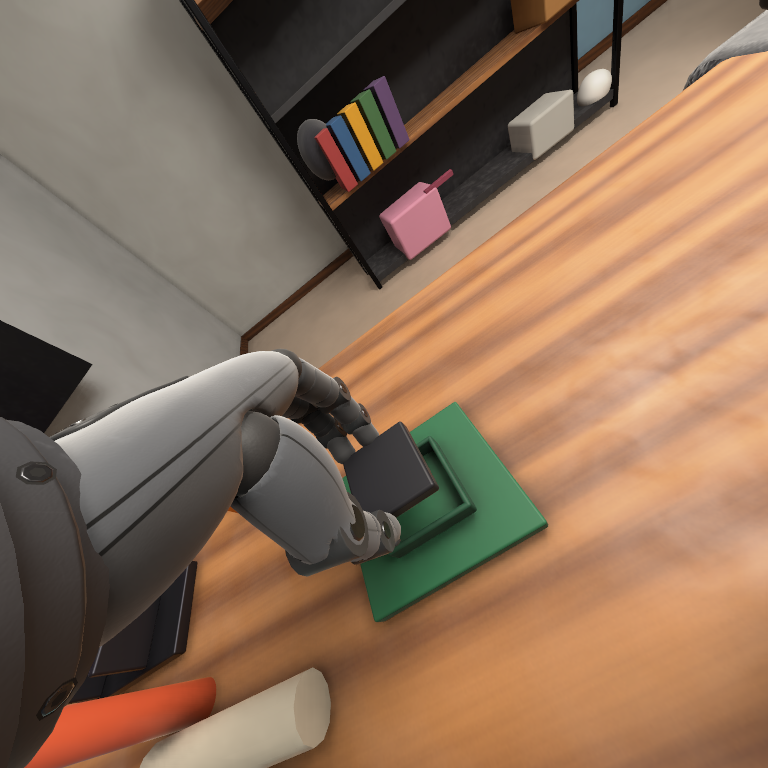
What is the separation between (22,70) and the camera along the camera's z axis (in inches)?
60.36

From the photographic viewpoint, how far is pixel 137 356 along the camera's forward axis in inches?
64.00

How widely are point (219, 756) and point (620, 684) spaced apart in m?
0.231

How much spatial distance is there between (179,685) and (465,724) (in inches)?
8.51

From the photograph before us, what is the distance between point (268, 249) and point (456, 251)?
1.602 m

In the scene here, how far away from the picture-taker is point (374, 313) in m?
1.979

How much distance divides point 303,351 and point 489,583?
2168 millimetres

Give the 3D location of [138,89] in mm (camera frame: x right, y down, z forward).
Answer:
(-1468, -1761, 1697)

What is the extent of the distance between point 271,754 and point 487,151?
2.814 metres

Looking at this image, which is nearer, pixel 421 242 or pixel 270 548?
pixel 270 548

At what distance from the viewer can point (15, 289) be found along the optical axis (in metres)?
1.283

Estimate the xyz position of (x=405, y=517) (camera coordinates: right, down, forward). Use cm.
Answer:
(1.6, 10.1, 21.4)

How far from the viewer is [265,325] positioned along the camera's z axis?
9.284 ft

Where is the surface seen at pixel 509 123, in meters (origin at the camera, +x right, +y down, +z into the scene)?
(0.834, -1.732, 1.887)

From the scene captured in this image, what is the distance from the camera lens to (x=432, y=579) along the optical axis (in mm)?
183

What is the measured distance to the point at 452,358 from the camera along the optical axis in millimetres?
291

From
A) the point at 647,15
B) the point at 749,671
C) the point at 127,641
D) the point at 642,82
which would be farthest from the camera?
the point at 647,15

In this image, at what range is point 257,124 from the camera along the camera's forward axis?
1.951 meters

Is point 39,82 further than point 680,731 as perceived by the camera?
Yes

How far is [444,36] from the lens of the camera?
162.2 cm

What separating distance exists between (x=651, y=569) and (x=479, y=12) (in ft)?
8.765

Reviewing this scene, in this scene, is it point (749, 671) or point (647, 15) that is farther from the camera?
point (647, 15)

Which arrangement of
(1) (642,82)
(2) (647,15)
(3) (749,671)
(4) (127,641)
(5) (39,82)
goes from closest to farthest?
1. (3) (749,671)
2. (4) (127,641)
3. (5) (39,82)
4. (1) (642,82)
5. (2) (647,15)
